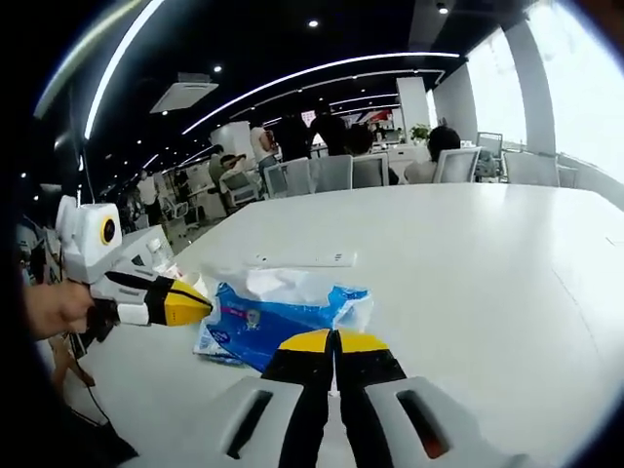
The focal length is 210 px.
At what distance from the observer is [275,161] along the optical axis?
2.462 metres

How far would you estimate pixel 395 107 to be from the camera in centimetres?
449.8

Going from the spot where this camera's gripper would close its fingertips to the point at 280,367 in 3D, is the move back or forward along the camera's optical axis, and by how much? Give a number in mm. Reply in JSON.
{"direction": "back", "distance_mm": 52}

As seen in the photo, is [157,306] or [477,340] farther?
[477,340]

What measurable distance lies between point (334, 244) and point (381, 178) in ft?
3.144

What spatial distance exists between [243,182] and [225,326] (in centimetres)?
321.8

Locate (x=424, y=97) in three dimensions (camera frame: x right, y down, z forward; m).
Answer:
(2.359, -3.424, 3.745)

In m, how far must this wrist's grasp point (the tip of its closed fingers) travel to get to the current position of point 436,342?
0.194

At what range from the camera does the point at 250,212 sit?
1063mm

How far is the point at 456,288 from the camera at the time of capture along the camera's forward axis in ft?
1.003

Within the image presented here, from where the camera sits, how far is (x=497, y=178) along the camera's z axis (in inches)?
69.10

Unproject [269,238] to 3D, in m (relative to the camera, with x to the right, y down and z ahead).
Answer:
(-0.193, -0.001, 0.669)

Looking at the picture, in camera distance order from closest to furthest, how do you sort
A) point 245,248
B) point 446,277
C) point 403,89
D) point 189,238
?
point 446,277 → point 245,248 → point 189,238 → point 403,89

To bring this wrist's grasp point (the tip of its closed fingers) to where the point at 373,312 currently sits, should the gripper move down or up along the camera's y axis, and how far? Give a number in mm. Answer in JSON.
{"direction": "down", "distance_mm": 63}

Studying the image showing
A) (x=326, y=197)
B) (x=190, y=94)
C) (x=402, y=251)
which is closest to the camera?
(x=402, y=251)

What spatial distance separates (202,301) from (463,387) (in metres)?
0.319

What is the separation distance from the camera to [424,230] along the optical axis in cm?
50.6

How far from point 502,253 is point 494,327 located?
21.8cm

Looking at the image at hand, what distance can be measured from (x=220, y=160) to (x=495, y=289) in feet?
11.775

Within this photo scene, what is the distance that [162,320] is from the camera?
0.137 meters

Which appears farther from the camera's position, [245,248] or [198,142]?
[198,142]

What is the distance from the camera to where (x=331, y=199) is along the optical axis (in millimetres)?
933

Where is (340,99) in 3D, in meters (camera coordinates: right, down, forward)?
(0.362, -3.812, 4.737)

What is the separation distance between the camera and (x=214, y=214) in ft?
13.454

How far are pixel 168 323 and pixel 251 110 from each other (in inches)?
238.68

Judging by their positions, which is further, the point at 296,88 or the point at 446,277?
the point at 296,88

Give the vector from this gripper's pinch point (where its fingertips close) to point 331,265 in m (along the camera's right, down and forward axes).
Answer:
(-0.004, 0.005, 0.329)
